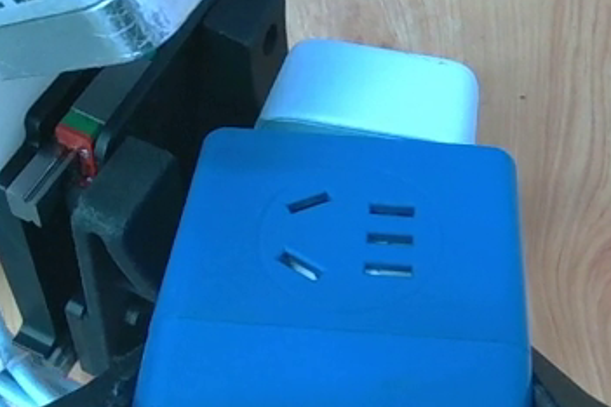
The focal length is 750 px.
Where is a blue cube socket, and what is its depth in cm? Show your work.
Position in the image: (335, 404)
Endpoints: (149, 328), (529, 357)
Apparent size = sqrt((529 - 149)**2 + (357 - 328)**2) = 381 px
Actual size ~ 5.7 cm
Distance from the camera = focal length * actual size / apparent size = 750 * 5.7 / 381 = 11.2 cm
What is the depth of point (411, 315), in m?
0.12
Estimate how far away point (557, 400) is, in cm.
10.6
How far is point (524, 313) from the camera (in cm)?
11.8
